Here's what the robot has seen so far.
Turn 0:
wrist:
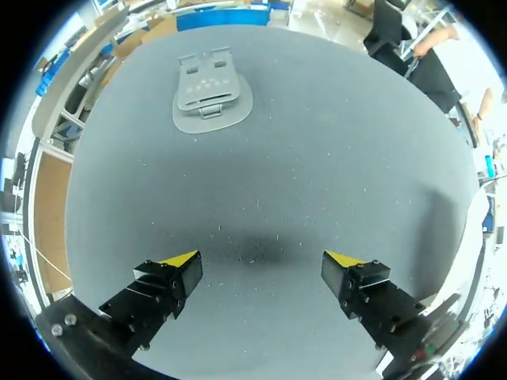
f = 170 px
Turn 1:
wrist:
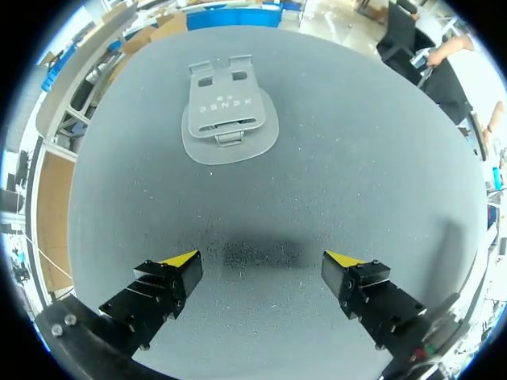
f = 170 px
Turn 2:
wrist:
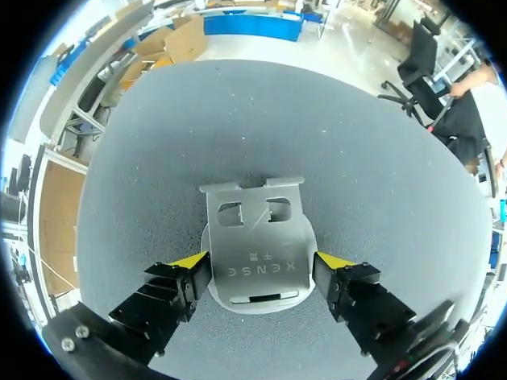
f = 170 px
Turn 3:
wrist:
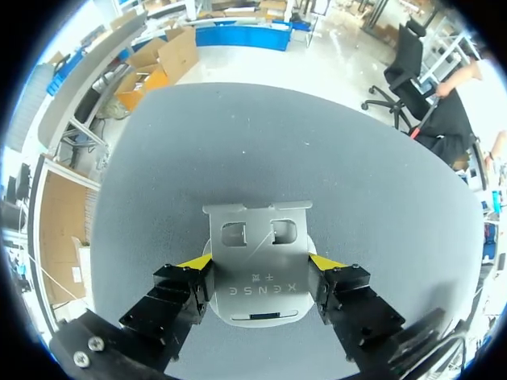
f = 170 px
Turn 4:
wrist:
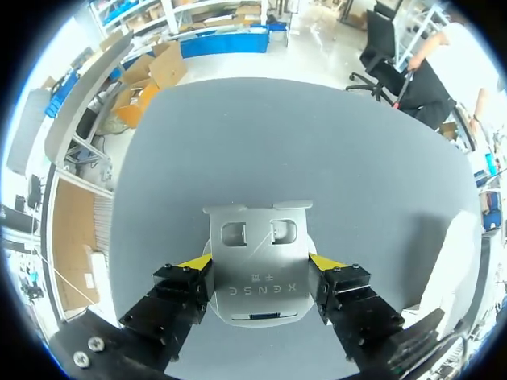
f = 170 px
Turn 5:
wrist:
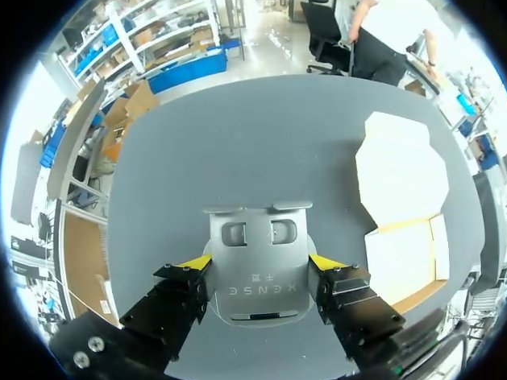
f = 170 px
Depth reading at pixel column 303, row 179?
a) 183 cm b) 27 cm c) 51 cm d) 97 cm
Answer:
b
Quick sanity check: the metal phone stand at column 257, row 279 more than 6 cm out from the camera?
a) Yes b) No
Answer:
a
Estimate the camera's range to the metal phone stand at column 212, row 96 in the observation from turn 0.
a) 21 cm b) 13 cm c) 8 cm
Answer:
b
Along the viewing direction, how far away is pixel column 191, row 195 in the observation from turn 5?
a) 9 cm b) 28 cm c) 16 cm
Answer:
b
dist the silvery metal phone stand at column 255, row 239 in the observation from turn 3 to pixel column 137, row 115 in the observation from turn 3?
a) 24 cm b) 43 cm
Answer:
a
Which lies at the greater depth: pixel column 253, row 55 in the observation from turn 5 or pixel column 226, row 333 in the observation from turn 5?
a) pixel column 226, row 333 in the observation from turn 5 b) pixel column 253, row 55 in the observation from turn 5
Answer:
b
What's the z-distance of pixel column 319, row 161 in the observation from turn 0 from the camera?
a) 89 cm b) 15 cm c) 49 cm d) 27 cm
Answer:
b
